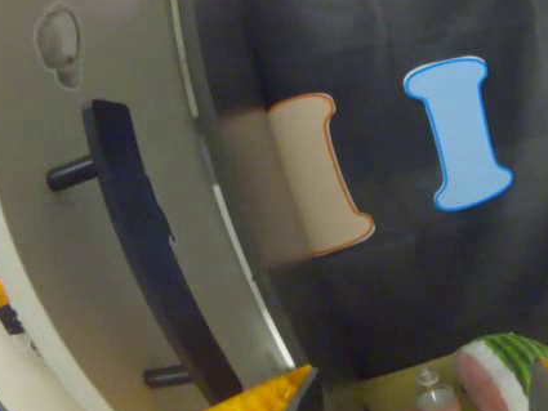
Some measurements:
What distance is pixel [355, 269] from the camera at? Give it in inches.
27.7
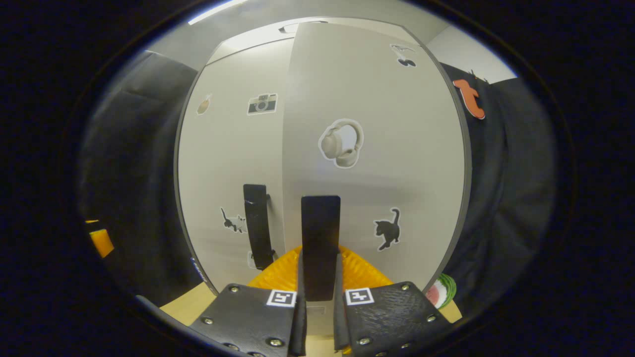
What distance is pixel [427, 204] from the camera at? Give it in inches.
6.0
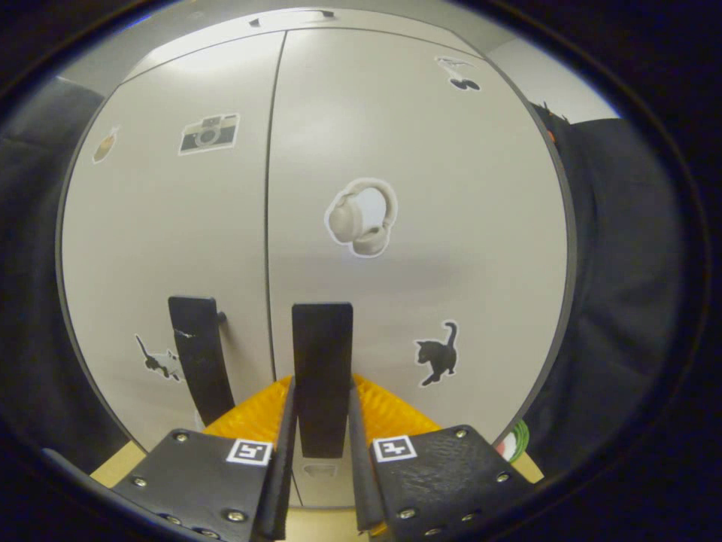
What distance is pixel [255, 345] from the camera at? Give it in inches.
5.5
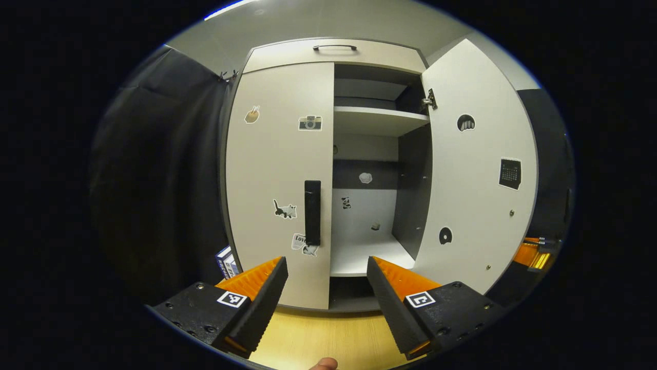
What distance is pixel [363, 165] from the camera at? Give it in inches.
24.0
